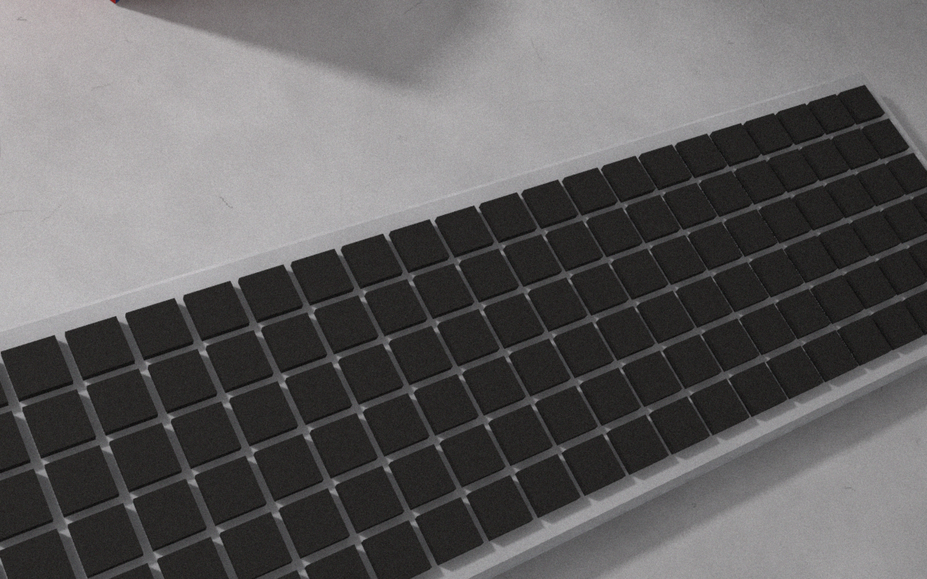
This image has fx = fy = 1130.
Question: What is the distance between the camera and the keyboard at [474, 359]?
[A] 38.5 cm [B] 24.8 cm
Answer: A

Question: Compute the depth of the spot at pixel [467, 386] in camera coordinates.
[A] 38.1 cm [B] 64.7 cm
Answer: A

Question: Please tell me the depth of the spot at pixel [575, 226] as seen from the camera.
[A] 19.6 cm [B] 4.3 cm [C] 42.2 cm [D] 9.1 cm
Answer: C

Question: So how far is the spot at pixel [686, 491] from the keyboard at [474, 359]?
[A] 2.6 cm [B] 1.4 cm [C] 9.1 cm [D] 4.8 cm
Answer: C

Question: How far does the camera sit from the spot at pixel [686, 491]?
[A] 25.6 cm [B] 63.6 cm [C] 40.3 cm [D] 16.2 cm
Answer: C

